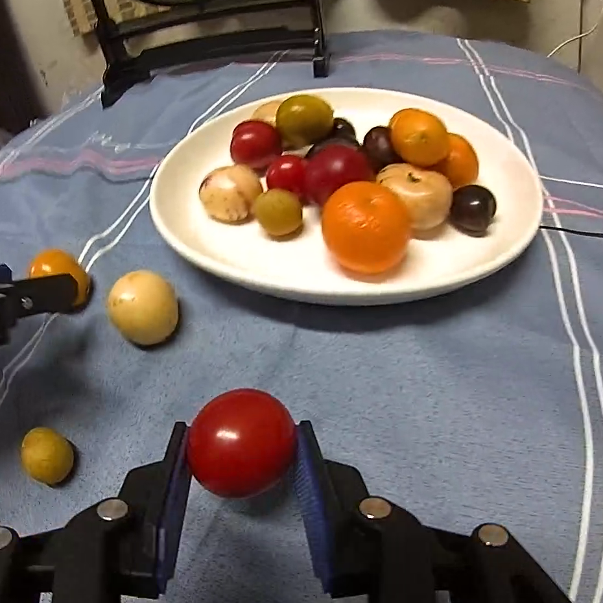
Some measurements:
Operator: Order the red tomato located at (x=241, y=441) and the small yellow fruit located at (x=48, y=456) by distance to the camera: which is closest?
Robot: red tomato
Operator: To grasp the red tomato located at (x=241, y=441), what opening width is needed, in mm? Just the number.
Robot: 31
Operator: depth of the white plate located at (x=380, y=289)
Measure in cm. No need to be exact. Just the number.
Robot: 16
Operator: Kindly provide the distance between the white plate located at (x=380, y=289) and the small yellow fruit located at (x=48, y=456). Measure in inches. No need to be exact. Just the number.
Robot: 6
